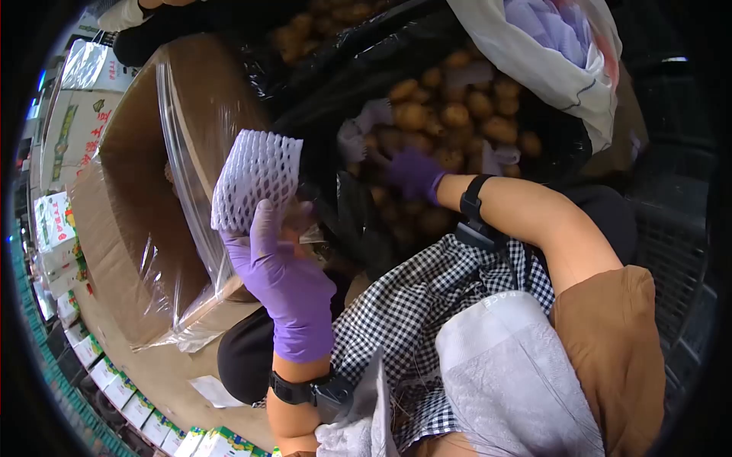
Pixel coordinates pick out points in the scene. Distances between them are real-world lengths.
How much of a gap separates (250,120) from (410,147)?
0.277 m

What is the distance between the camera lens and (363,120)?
0.410 metres

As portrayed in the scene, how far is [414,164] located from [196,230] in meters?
0.350

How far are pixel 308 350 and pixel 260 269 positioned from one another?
0.086m

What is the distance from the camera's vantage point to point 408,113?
0.387 meters

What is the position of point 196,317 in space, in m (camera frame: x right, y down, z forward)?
(-0.285, 0.149, 0.287)

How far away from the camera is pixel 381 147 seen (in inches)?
16.97

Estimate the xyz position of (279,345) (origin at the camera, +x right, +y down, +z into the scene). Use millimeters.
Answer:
(-79, 104, 176)

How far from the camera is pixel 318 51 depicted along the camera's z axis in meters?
0.236

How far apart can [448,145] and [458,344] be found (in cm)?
40.0

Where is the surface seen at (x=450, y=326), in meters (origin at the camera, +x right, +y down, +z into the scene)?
(0.073, 0.089, 0.188)

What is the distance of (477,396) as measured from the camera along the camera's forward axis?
0.130 m

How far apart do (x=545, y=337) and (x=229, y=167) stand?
290 millimetres

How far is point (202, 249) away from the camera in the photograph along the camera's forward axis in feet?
0.848

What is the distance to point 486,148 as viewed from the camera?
382mm

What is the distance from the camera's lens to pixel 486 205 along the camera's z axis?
0.262m

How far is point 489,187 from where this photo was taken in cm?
25.5
